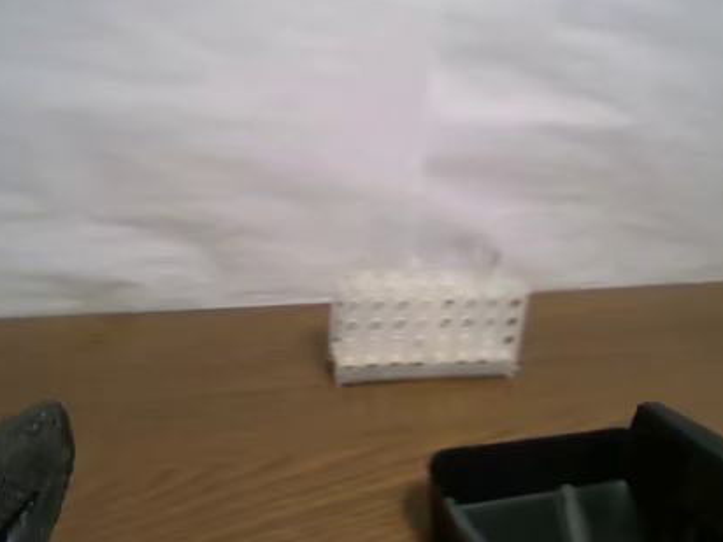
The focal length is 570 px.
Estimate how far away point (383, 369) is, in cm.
52.9
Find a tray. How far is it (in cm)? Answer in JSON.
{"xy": [606, 504], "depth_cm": 39.8}
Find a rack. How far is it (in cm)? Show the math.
Pixel: (427, 327)
Edges: (328, 329), (524, 319)
Size in the image = sqrt((524 - 328)^2 + (329 - 319)^2) = 196 px
Actual size: about 19.1 cm
Depth = focal length * actual size / size in the image = 570 * 19.1 / 196 = 55.5 cm
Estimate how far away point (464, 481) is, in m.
0.383
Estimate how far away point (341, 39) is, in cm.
59.8
